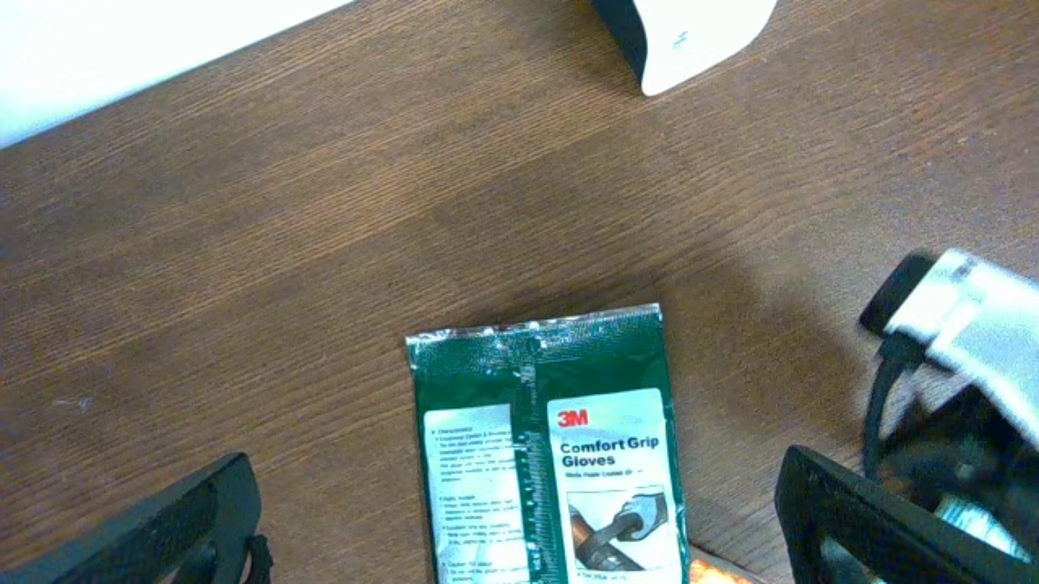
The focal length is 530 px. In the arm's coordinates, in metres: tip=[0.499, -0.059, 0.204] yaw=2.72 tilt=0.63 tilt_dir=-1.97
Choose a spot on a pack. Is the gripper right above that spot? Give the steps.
Pack: at (546, 411)
Where the gripper would land: (525, 417)
Offset right in the picture ≈ 0.011 m
Offset up in the picture ≈ 0.004 m
Picture right, in the arm's axes = (cos(yaw), sin(yaw)) = (cos(2.72), sin(2.72)) = (-0.912, 0.409)
Picture up, in the arm's axes = (-sin(yaw), cos(yaw)) = (-0.409, -0.912)
Move = offset right · picture right + offset up · picture up = 0.011 · (-0.912, 0.409) + 0.004 · (-0.409, -0.912) = (-0.012, 0.001) m
Target = tip + move = (0.499, -0.059) + (-0.012, 0.001) = (0.487, -0.058) m
Distance to move = √((-0.012)² + 0.001²) = 0.012 m
Lined up (within 0.02 m)? 0.012 < 0.02, so yes
